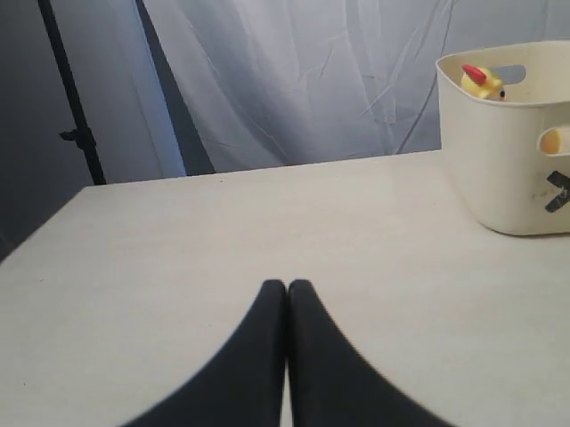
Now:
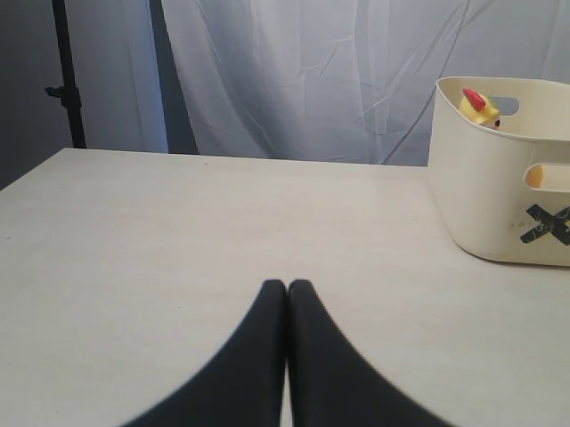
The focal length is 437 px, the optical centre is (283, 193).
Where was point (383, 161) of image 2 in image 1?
[397, 150]
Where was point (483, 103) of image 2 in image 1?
[483, 76]
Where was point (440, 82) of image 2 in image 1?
[439, 62]
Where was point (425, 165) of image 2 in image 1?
[439, 147]
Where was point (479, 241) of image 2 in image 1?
[503, 217]
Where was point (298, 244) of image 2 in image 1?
[320, 247]
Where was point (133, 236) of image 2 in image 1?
[157, 263]
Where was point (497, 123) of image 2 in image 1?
[502, 94]
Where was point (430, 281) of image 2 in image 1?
[458, 265]
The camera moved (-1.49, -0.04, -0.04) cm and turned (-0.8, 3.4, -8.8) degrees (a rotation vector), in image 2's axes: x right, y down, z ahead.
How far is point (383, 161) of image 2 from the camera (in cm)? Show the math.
Match in image 1: (397, 150)
Lens distortion: small
Corrected for the turn = (397, 150) rotated by (0.8, -3.4, 8.8) degrees = (376, 160)
Shift in x = 376 - 383 = -7 px, too small to triangulate
Estimated depth: about 86.0 cm
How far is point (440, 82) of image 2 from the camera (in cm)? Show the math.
Match in image 1: (439, 62)
Lens distortion: small
Corrected for the turn = (439, 62) rotated by (0.8, -3.4, 8.8) degrees = (429, 81)
Shift in x = 429 - 440 = -11 px
Pixels from centre = 429 - 283 = 146 px
Depth = (focal length * move right - pixels from centre * move ahead) / shift = (437 * (-1.49) - 146 * (-0.04)) / (-11) = (-651.13 - (-5.84)) / (-11) = -645.29 / (-11) = 58.7 cm
